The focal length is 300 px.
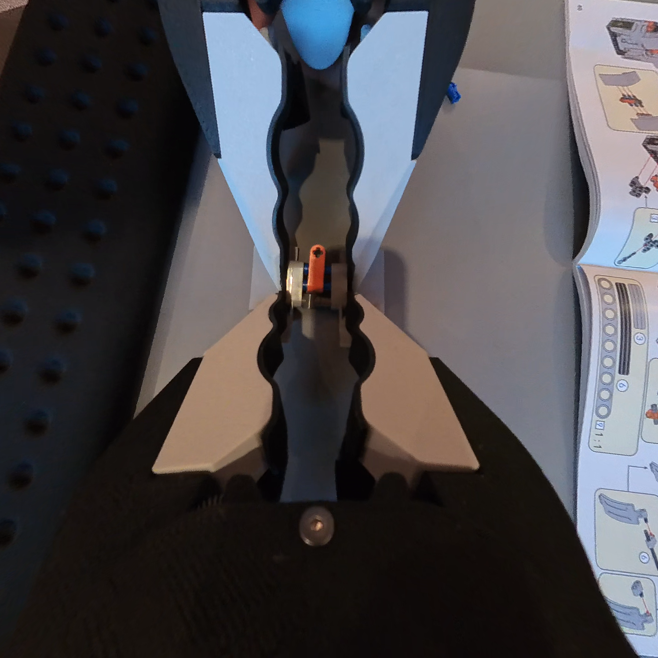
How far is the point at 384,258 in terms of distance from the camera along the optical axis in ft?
0.53

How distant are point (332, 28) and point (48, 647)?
17.0 cm

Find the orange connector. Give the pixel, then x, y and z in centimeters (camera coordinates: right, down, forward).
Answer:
[316,271], at (-0.7, -2.8, 14.1)

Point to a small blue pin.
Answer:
[452,94]

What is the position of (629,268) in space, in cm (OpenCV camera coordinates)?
(16.5, -3.4, 16.7)

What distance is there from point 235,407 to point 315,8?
0.14 m

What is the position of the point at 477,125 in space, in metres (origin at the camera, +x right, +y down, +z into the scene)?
(0.088, -0.122, 0.175)

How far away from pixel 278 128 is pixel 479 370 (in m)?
0.15

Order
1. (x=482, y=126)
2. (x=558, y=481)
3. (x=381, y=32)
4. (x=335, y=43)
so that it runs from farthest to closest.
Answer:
1. (x=482, y=126)
2. (x=558, y=481)
3. (x=335, y=43)
4. (x=381, y=32)

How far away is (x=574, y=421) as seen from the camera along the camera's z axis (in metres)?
0.16

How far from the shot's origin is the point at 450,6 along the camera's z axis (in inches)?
3.45

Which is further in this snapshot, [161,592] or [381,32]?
[381,32]

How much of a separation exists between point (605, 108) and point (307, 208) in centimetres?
18.3

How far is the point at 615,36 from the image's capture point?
0.607 ft

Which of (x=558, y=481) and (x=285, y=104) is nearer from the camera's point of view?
(x=285, y=104)

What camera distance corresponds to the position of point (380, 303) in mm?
159

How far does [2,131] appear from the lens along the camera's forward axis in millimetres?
137

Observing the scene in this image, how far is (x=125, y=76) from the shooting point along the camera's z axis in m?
0.14

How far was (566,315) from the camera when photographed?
164 millimetres
